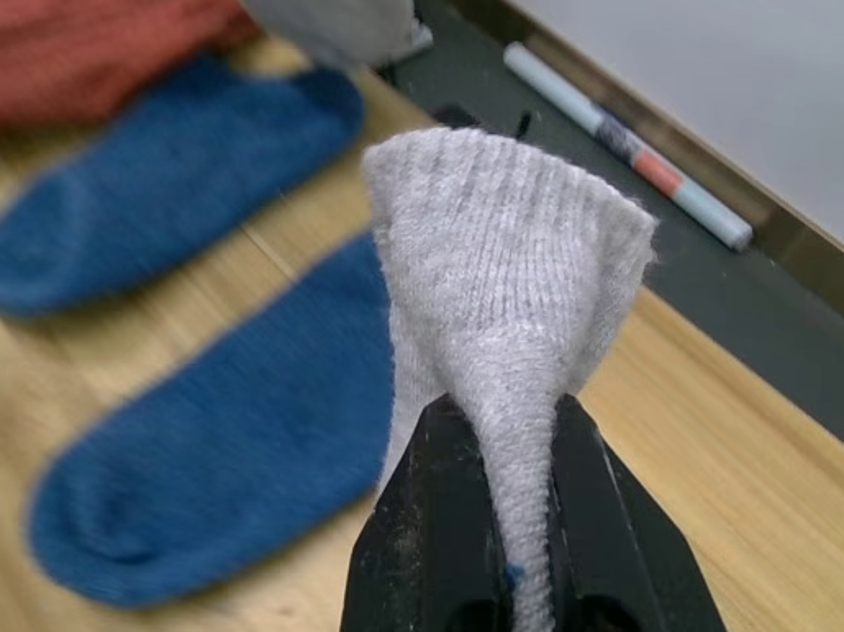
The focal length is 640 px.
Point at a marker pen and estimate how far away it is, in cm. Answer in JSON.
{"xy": [628, 144], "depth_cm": 111.6}
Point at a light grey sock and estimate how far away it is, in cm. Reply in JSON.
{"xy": [508, 274], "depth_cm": 9.3}
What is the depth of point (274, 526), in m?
0.207
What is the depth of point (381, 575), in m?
0.061
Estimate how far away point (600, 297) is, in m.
0.105
